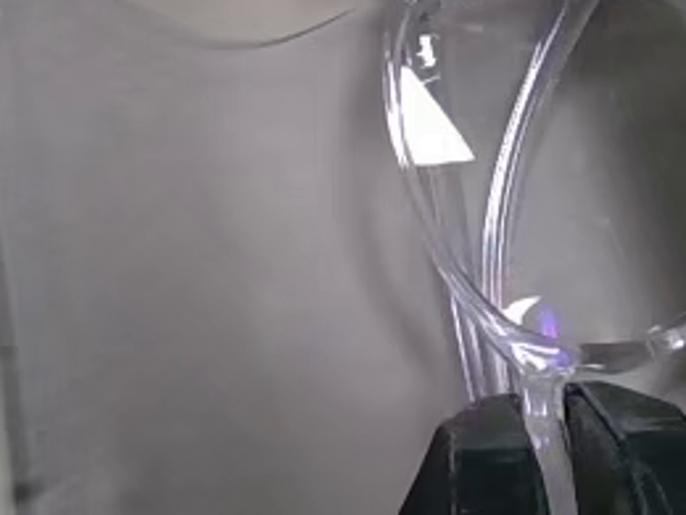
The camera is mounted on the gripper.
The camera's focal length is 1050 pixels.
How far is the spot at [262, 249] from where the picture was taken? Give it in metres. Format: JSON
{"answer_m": 0.141}
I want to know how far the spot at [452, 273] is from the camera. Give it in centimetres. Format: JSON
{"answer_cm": 12.8}
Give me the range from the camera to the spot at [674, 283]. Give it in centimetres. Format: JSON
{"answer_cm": 12.3}
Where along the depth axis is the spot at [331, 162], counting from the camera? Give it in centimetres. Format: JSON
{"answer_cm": 14.4}
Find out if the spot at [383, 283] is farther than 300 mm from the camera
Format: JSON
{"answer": false}
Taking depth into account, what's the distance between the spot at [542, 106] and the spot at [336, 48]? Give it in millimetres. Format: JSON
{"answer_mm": 36}
